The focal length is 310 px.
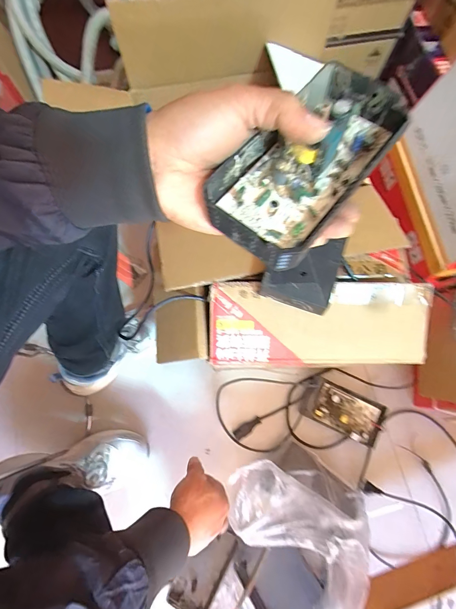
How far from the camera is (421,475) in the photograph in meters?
0.67

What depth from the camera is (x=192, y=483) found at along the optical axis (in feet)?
1.34

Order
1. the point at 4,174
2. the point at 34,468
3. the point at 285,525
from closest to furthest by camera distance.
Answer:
the point at 4,174 → the point at 285,525 → the point at 34,468

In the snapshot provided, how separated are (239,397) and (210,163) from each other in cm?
56.7

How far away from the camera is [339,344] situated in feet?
1.49

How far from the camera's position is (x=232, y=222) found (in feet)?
0.69

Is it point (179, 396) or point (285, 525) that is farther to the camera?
point (179, 396)

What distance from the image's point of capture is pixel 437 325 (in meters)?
0.56

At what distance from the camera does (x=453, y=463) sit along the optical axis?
2.261 feet

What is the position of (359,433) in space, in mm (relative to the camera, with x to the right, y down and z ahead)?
(280, 275, 671)

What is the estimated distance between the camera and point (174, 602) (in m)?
0.58

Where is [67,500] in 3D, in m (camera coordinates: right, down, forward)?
(-0.242, 0.295, 0.473)

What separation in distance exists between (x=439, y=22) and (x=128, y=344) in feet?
2.71

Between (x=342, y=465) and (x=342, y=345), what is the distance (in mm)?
366

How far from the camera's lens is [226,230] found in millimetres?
223

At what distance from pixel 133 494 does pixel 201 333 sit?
1.338ft

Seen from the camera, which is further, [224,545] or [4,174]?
[224,545]

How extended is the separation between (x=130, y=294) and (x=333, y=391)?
0.52 metres

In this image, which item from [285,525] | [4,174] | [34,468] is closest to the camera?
[4,174]

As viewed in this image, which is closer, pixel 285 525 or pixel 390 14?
pixel 285 525

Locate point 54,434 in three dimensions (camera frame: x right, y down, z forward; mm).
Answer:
(-372, 278, 674)

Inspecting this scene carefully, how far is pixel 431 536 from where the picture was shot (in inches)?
25.09

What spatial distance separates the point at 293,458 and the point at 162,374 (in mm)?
328
